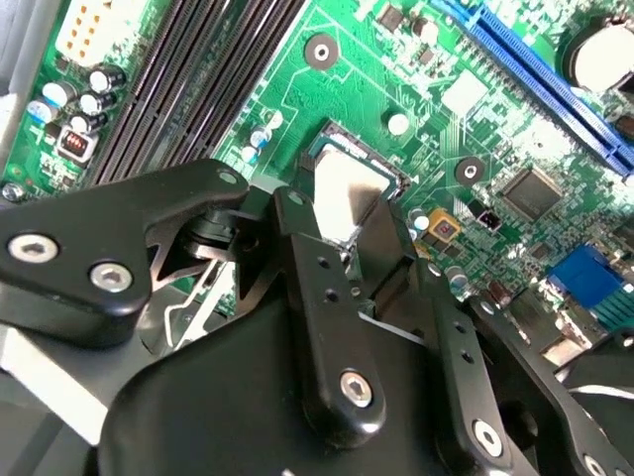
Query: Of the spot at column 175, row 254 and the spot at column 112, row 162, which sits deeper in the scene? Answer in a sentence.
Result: Checking the spot at column 175, row 254 against the spot at column 112, row 162, the farther from the camera turns out to be the spot at column 112, row 162.
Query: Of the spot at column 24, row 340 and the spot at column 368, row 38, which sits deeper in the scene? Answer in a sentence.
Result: Checking the spot at column 24, row 340 against the spot at column 368, row 38, the farther from the camera turns out to be the spot at column 368, row 38.
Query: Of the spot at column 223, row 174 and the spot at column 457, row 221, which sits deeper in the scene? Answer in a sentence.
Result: Checking the spot at column 223, row 174 against the spot at column 457, row 221, the farther from the camera turns out to be the spot at column 457, row 221.
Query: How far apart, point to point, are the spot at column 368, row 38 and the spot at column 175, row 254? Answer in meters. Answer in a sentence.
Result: The straight-line distance between the spot at column 368, row 38 and the spot at column 175, row 254 is 0.097 meters.
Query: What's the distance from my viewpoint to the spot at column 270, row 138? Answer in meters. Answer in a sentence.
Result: From the look of it, the spot at column 270, row 138 is 0.154 meters from the camera.
